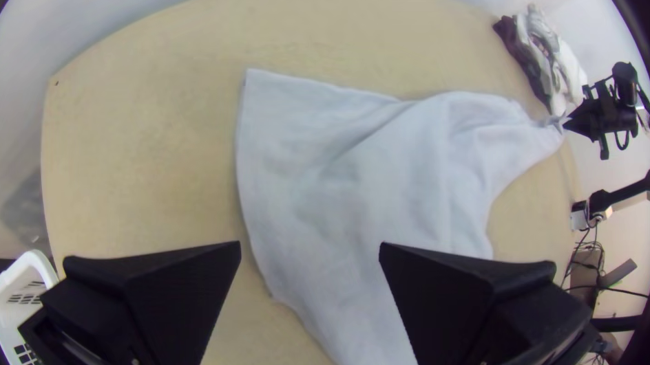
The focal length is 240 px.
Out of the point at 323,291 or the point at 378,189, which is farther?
the point at 378,189

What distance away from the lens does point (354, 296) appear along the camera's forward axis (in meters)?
0.185

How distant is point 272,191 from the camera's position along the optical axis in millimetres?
187

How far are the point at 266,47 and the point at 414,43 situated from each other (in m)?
0.214

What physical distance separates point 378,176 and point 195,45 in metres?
0.235

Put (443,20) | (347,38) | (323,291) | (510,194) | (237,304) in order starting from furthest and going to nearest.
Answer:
(443,20) > (510,194) > (347,38) > (323,291) > (237,304)

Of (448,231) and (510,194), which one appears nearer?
(448,231)

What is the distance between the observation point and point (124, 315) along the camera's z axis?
32 mm

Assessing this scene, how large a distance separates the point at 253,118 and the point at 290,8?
0.173 m

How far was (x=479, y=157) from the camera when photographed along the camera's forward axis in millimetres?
263

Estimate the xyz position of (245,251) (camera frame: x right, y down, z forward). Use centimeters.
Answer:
(-6.1, 5.4, 17.1)

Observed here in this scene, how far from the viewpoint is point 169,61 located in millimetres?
184

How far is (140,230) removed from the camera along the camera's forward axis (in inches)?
5.84

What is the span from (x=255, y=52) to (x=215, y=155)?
118 mm

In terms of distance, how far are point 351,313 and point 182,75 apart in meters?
0.272

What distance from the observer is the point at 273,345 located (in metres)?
0.158

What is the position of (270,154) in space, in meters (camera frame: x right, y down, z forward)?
(-0.045, -0.024, 0.193)

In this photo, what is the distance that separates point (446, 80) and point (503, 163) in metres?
0.148

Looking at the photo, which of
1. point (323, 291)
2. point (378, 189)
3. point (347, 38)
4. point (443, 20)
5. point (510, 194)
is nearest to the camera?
point (323, 291)

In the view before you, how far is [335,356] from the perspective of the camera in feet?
0.553

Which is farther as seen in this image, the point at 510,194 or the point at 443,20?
the point at 443,20

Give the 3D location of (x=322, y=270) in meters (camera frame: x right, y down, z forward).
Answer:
(-0.001, 0.071, 0.183)

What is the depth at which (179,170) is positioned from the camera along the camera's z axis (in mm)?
168
